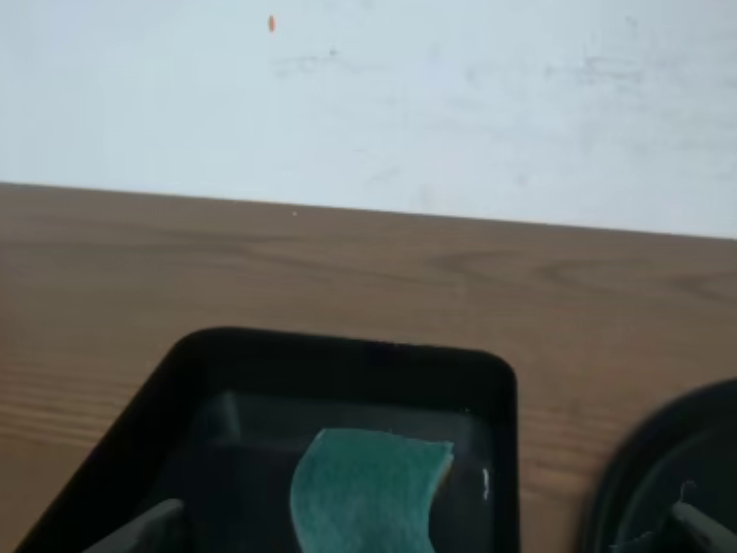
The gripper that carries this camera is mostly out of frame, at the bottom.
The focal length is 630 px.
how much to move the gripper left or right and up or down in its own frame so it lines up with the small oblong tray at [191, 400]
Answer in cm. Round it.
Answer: left by 13cm, down by 13cm
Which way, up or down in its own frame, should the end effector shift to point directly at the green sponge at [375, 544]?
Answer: down
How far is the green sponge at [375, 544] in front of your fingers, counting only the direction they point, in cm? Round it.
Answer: 12cm
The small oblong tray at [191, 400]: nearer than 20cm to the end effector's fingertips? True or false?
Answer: false
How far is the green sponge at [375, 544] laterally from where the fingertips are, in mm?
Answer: left by 21mm
